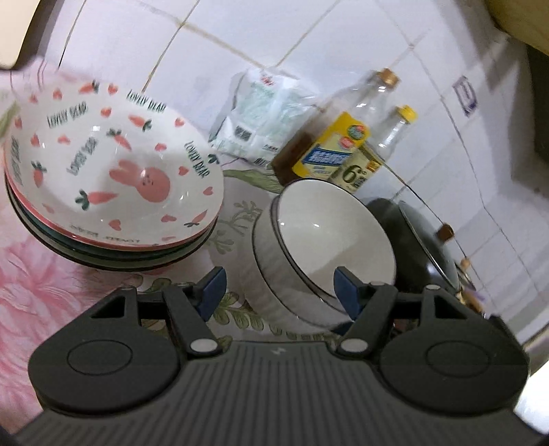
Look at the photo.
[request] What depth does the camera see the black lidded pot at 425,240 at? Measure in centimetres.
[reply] 44.4 cm
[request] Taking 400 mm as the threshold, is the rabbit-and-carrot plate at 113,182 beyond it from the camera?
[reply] no
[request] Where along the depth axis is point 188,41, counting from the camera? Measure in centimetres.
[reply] 27.1 cm
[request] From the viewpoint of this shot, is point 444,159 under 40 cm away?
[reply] no
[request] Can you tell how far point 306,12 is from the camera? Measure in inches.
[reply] 10.7 in
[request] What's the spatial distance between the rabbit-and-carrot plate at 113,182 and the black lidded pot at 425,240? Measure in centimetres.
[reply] 51.0 cm
